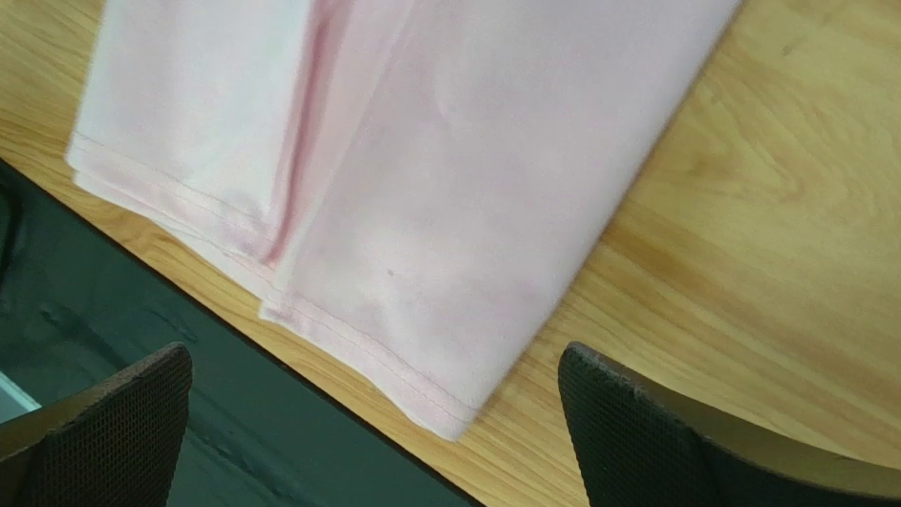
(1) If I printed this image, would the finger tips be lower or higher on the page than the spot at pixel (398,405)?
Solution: Higher
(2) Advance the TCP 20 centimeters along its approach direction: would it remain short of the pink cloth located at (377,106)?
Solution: Nope
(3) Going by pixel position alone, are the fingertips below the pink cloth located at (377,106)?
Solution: Yep
